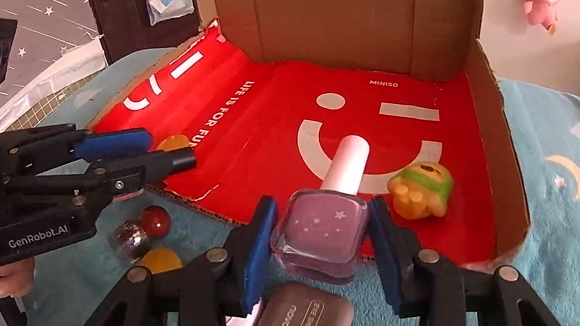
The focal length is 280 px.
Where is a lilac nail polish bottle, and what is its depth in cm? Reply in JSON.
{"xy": [316, 241], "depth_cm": 10.2}
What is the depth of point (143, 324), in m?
0.05
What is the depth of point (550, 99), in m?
0.30
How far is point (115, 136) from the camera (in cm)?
15.0
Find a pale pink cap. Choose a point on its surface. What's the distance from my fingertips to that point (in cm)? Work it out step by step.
Where the fingertips would meet: at (323, 209), depth ≈ 12.9 cm
Pale pink cap: at (344, 175), depth ≈ 12.8 cm
Forward = object depth − fingertip depth = 12.8 − 12.9 = -0.1 cm
Right of the fingertips ≈ 1.0 cm
Down from the fingertips ≈ -1.7 cm
Total distance = √(forward² + right² + down²) = √((-0.1)² + 1.0² + (-1.7)²) = 2.0 cm
